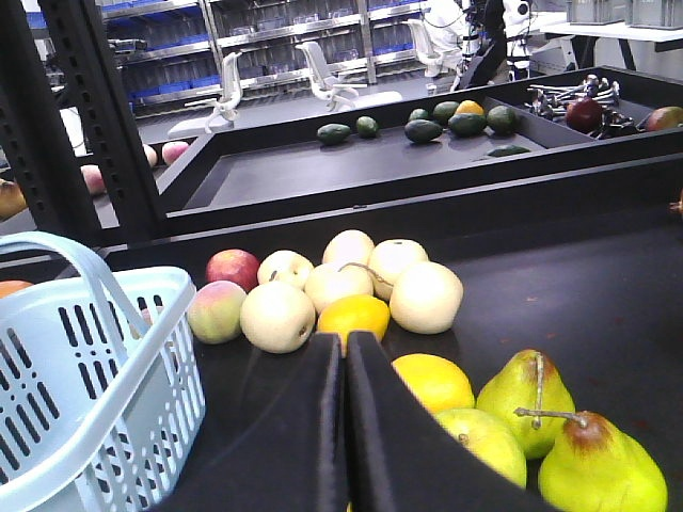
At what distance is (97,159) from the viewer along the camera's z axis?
2.645 ft

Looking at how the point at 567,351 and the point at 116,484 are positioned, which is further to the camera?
the point at 567,351

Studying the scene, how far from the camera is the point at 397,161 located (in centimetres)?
124.3

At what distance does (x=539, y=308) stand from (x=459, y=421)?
0.907 feet

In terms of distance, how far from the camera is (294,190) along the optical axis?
3.829 ft

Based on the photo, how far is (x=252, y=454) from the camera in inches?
2.76

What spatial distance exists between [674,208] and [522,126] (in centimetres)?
62.2

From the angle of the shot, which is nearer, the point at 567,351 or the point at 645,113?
the point at 567,351

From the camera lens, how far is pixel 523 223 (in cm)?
82.0

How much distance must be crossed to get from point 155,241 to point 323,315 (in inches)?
15.00

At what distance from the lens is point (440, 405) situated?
436 millimetres

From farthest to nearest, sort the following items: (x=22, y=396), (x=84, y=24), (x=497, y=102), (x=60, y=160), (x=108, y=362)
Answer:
(x=497, y=102), (x=60, y=160), (x=84, y=24), (x=108, y=362), (x=22, y=396)

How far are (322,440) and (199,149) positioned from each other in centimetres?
140.8

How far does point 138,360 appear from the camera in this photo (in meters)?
0.373

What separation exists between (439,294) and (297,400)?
1.636 feet

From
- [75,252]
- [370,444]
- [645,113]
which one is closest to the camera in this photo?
[370,444]

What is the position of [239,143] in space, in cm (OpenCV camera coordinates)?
(-29.9, -29.0, 159.0)

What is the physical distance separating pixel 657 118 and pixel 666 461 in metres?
0.792

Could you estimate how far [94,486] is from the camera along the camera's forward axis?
327mm

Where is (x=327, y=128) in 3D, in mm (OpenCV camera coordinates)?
(-34, -315, 1490)

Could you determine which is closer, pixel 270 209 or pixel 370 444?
pixel 370 444

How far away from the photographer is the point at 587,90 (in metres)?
1.435

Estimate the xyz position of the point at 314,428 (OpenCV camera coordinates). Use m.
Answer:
(-0.004, 0.028, 0.078)
